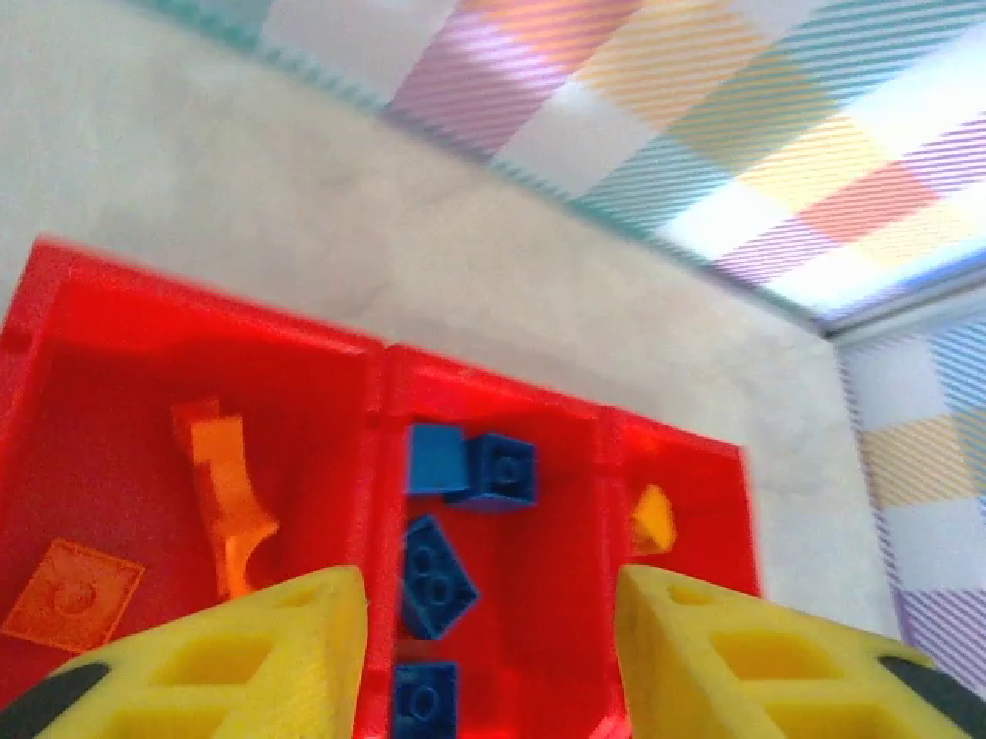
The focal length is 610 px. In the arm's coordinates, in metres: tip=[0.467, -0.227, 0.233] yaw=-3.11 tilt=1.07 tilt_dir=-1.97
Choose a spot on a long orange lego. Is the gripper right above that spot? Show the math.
Long orange lego: pixel (238, 522)
Spot straight below the gripper: (180, 647)
Error right in the picture ≈ 0.006 m
Error up in the picture ≈ 0.044 m
Picture right, in the arm's axes = (cos(yaw), sin(yaw)) = (cos(-3.11), sin(-3.11)) = (-1.000, -0.032)
Picture up, in the arm's axes = (-sin(yaw), cos(yaw)) = (0.032, -1.000)
Move = error right × picture right + error up × picture up = 0.006 × (-1.000, -0.032) + 0.044 × (0.032, -1.000) = (-0.005, -0.044) m
Goal = tip + move = (0.467, -0.227) + (-0.005, -0.044) = (0.462, -0.271) m
Distance to move = √((-0.005)² + (-0.044)²) = 0.044 m
Lined up (within 0.02 m)? 0.044 ≥ 0.02, so no
